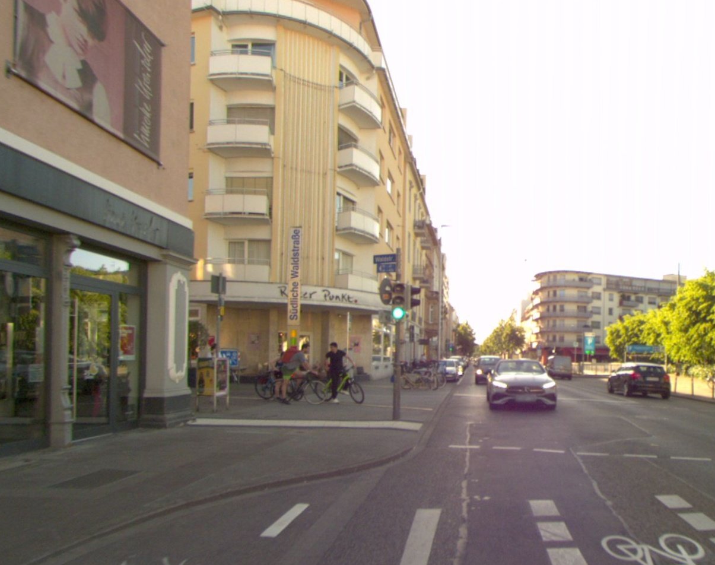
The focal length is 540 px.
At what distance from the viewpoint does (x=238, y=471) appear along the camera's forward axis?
752cm

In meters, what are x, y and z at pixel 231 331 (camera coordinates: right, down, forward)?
(-5.68, 2.46, 28.04)

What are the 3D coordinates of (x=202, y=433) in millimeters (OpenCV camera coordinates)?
(-2784, 2866, 10943)

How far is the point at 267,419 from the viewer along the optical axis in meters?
13.0

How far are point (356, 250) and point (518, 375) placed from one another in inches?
655

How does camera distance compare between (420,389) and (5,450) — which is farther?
(420,389)

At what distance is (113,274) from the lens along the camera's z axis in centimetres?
1144

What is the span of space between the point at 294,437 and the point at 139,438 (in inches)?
98.6

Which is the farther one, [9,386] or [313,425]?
[9,386]

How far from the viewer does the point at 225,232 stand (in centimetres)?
2822

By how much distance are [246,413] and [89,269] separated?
5.10 m

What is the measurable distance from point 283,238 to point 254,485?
69.8 feet

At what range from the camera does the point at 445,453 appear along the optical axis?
8.81m

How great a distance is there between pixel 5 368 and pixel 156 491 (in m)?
8.60

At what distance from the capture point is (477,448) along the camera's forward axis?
8.96 metres

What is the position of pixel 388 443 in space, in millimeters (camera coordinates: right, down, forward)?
(557, 2922, 9818)

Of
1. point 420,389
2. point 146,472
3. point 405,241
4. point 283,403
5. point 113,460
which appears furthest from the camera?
point 405,241

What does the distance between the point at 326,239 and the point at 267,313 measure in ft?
15.1

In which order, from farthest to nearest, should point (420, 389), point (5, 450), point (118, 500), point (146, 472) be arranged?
point (420, 389) > point (5, 450) > point (146, 472) > point (118, 500)

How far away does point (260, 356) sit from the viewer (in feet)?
92.6

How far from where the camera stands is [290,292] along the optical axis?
22043mm

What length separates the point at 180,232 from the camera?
11395 mm

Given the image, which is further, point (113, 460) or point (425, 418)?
point (425, 418)
